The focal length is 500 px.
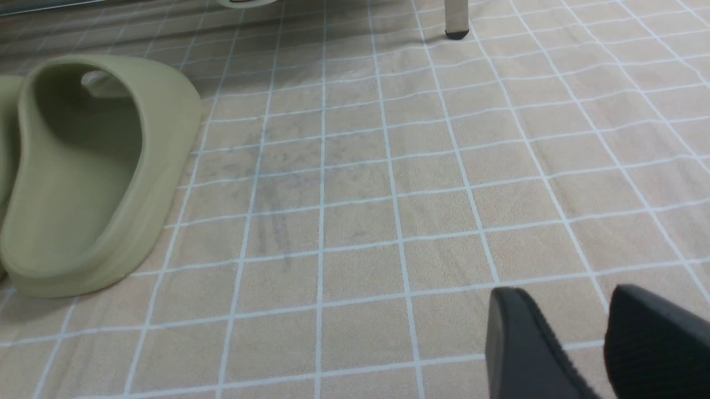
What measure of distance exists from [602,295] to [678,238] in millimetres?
64

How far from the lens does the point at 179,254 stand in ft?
1.12

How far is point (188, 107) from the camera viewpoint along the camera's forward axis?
1.344 ft

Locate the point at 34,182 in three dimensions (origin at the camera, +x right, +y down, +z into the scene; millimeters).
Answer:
(-227, -18, 347)

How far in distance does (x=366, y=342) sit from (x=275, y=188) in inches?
6.10

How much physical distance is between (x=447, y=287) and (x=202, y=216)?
7.37 inches

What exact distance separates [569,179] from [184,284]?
0.26 meters

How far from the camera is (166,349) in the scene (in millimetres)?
284

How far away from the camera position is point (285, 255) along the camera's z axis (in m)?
0.32

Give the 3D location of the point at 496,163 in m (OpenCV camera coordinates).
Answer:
(0.092, -0.032, 0.356)

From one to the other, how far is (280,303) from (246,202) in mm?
101

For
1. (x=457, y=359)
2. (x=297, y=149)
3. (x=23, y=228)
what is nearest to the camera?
(x=457, y=359)

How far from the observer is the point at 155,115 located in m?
0.35

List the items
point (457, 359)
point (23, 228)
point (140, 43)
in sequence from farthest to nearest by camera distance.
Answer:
point (140, 43) → point (23, 228) → point (457, 359)

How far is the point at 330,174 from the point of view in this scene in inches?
14.85

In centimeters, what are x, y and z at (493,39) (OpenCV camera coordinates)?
(12.4, -16.5, 49.0)

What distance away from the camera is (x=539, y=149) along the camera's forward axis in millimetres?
361

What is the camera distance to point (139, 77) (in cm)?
35.4

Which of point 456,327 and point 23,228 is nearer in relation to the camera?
point 456,327

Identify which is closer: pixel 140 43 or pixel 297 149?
pixel 297 149

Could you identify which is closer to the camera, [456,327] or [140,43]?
[456,327]

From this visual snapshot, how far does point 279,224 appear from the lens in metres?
0.34

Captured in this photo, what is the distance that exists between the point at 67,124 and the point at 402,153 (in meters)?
0.26
